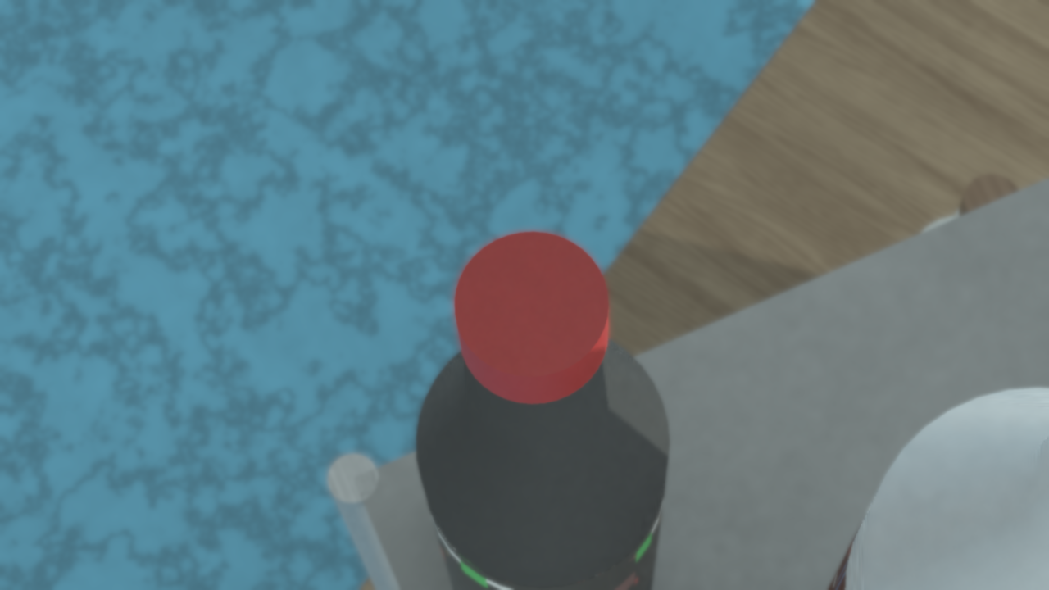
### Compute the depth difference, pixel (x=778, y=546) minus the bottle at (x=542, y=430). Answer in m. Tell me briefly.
Roughly 0.19 m farther from the camera.

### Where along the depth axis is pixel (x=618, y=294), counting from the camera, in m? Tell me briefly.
It's about 1.30 m away.

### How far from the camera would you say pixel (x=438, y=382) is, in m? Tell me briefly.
Depth: 0.48 m.

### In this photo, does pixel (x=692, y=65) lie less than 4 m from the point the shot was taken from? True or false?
true

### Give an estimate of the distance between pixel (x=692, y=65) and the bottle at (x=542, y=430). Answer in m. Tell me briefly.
~1.96 m

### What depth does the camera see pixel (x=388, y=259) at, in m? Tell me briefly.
2.28 m or so.

